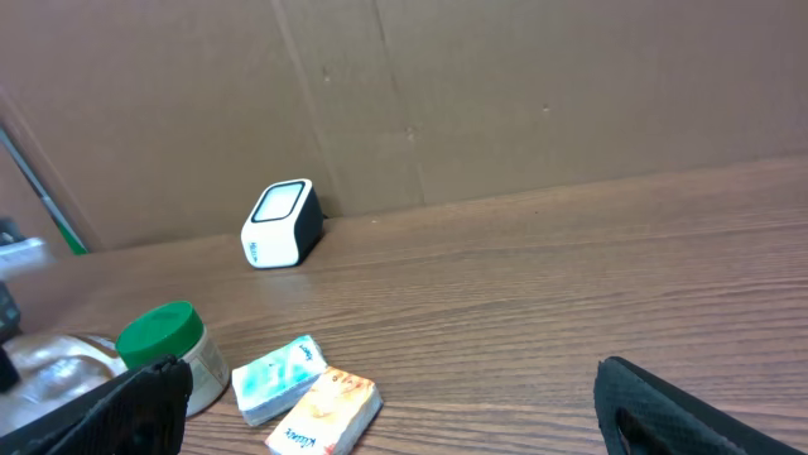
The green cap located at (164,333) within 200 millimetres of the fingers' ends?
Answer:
Nope
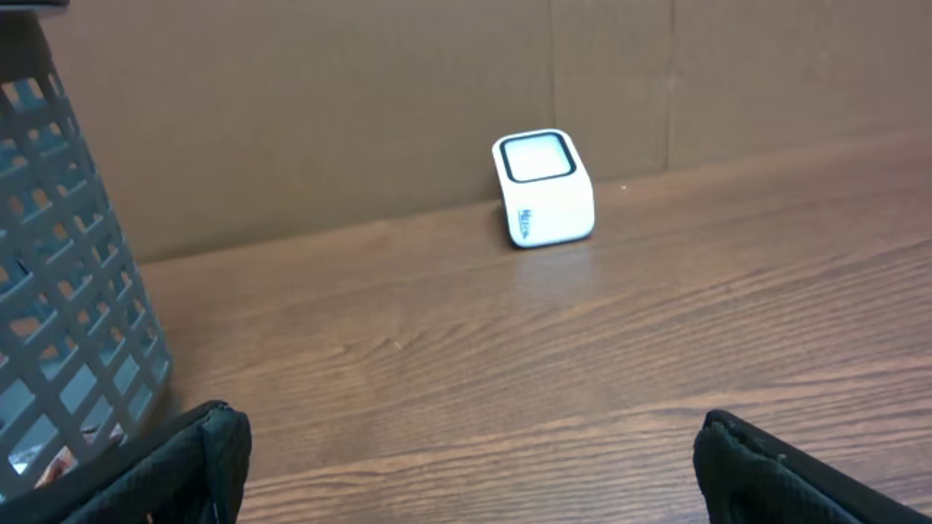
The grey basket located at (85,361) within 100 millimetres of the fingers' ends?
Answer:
Nope
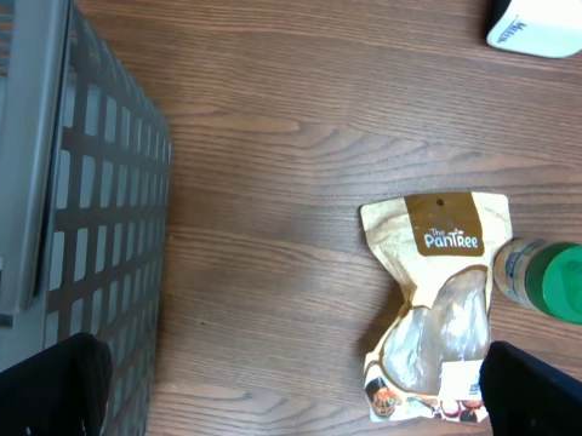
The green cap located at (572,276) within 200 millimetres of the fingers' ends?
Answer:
Nope
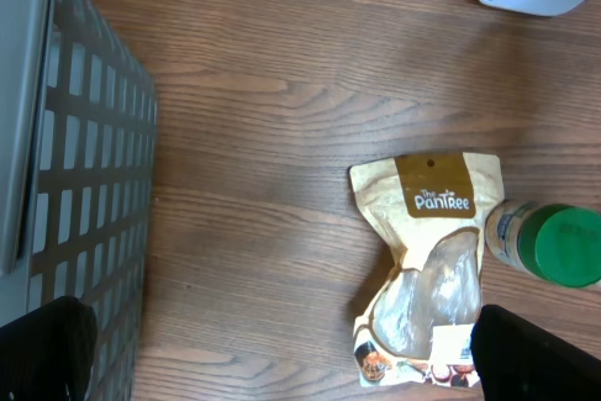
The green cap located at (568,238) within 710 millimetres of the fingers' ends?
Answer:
Yep
